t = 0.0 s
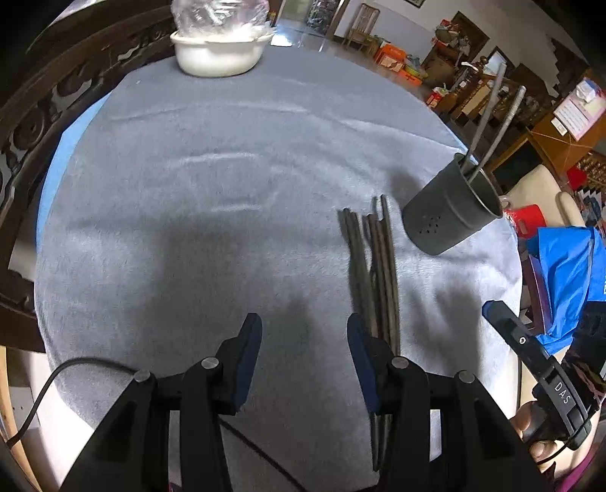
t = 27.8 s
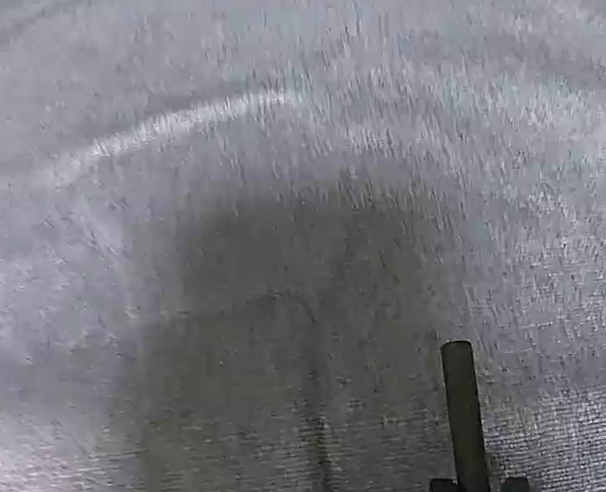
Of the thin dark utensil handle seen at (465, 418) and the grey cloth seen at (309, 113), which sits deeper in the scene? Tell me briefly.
The more distant is the grey cloth.

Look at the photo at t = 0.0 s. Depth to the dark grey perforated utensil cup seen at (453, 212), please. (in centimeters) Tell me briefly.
About 18.3 centimeters.

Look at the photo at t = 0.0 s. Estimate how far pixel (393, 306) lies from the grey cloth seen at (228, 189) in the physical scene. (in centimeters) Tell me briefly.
18.3 centimeters

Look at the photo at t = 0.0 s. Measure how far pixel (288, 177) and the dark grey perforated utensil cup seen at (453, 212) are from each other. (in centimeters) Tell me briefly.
approx 16.6 centimeters

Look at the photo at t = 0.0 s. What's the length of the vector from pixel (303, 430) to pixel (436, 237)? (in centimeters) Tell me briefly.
Around 21.9 centimeters.

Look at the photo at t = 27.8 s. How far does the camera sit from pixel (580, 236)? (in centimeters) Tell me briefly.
15.6 centimeters or so.

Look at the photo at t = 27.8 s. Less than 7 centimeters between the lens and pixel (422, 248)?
nope

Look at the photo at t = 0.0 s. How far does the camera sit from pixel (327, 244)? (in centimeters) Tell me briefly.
20.6 centimeters or so.

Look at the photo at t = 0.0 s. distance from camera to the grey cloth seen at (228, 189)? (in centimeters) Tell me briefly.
Roughly 19.8 centimeters.

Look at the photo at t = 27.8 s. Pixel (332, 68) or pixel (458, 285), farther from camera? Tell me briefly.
Pixel (332, 68) is further away.

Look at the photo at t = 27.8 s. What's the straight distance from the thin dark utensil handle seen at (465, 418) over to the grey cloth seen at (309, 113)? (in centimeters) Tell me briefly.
Approximately 11.5 centimeters.

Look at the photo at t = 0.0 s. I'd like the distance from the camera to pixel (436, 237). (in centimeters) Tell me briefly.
Pixel (436, 237) sits about 21.6 centimeters away.

